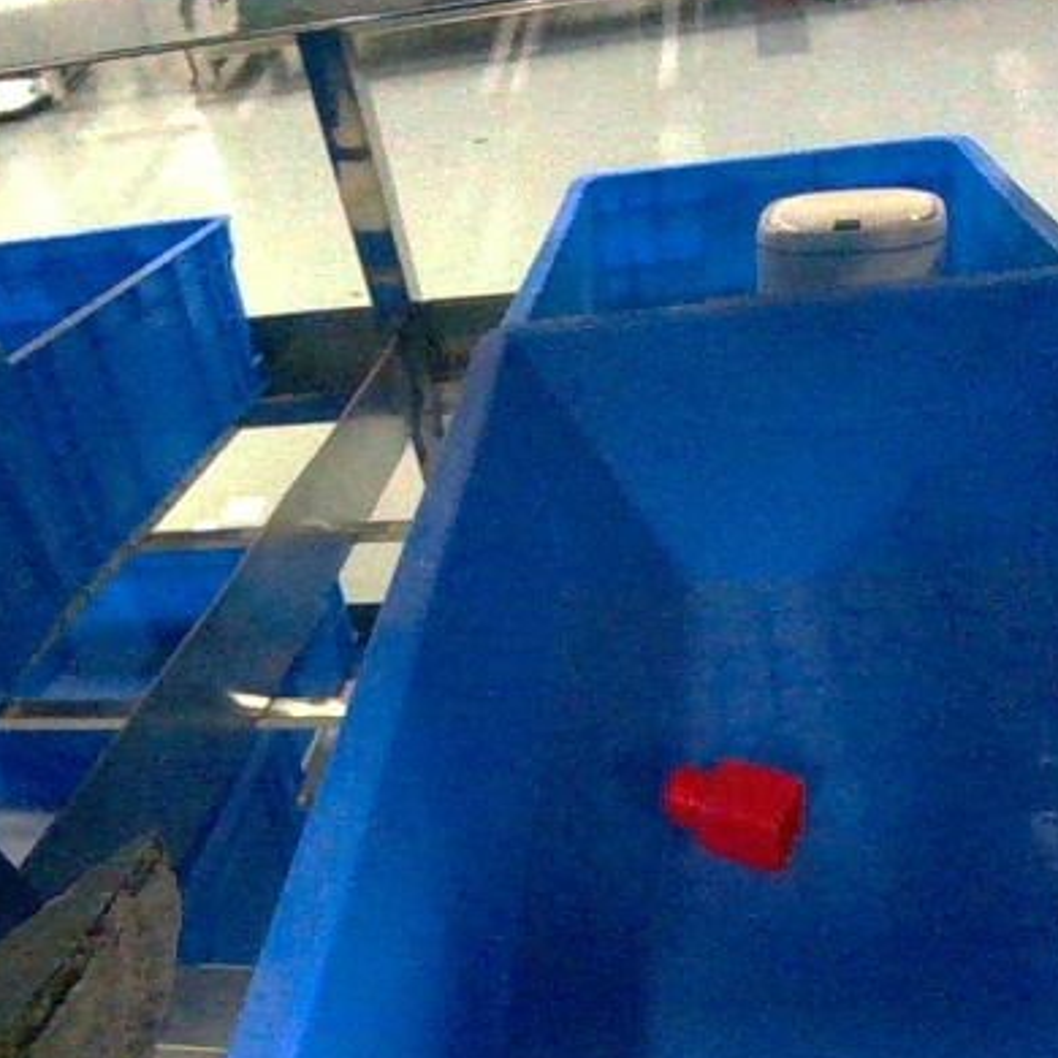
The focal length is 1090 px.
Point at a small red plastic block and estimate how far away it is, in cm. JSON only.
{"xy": [741, 812], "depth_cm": 46.3}
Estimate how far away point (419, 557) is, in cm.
39.9
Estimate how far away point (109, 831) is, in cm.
51.4
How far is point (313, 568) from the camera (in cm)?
77.5
